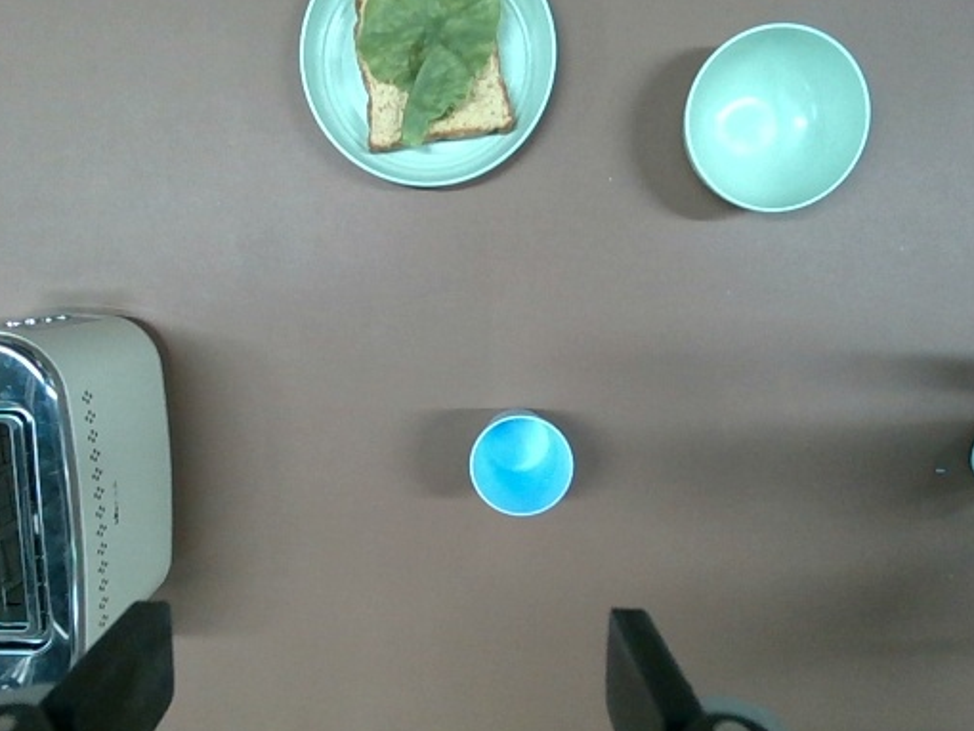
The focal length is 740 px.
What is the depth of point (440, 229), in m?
0.613
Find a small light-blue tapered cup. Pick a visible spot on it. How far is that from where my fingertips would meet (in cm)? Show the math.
Where the fingertips would meet: at (391, 648), depth ≈ 16.4 cm
Small light-blue tapered cup: at (522, 464), depth ≈ 62.0 cm
Ahead = object depth - fingertip depth = 62.0 - 16.4 = 45.6 cm
Right of the fingertips ≈ 8.1 cm
Down from the fingertips ≈ 1.8 cm
Straight-line distance = sqrt(ahead^2 + right^2 + down^2) = sqrt(45.6^2 + 8.1^2 + 1.8^2) = 46.3 cm
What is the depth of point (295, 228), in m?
0.616
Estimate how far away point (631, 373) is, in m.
0.626
